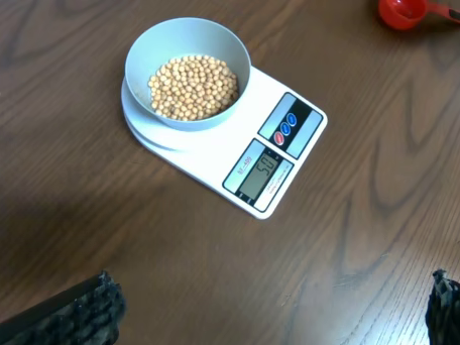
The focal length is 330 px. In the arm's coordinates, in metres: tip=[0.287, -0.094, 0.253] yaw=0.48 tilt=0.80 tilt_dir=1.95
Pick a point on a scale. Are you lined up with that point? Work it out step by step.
Scale: pixel (245, 155)
Spot straight below the gripper: (251, 296)
Error right in the picture ≈ -0.013 m
Error up in the picture ≈ 0.146 m
Picture right, in the arm's axes = (cos(yaw), sin(yaw)) = (cos(0.48), sin(0.48)) = (0.887, 0.462)
Picture up, in the arm's axes = (-sin(yaw), cos(yaw)) = (-0.462, 0.887)
Move = error right × picture right + error up × picture up = -0.013 × (0.887, 0.462) + 0.146 × (-0.462, 0.887) = (-0.079, 0.123) m
Goal = tip + move = (0.287, -0.094) + (-0.079, 0.123) = (0.208, 0.029) m
Length of the move = √((-0.079)² + 0.123²) = 0.146 m
Lined up (within 0.02 m)? 0.146 ≥ 0.02, so no
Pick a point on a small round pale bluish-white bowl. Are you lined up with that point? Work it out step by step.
Small round pale bluish-white bowl: pixel (182, 36)
Spot straight below the gripper: (251, 296)
Error right in the picture ≈ -0.085 m
Error up in the picture ≈ 0.259 m
Picture right, in the arm's axes = (cos(yaw), sin(yaw)) = (cos(0.48), sin(0.48)) = (0.887, 0.462)
Picture up, in the arm's axes = (-sin(yaw), cos(yaw)) = (-0.462, 0.887)
Move = error right × picture right + error up × picture up = -0.085 × (0.887, 0.462) + 0.259 × (-0.462, 0.887) = (-0.195, 0.190) m
Goal = tip + move = (0.287, -0.094) + (-0.195, 0.190) = (0.092, 0.096) m
Length of the move = √((-0.195)² + 0.190²) = 0.272 m
Lined up (within 0.02 m)? 0.272 ≥ 0.02, so no
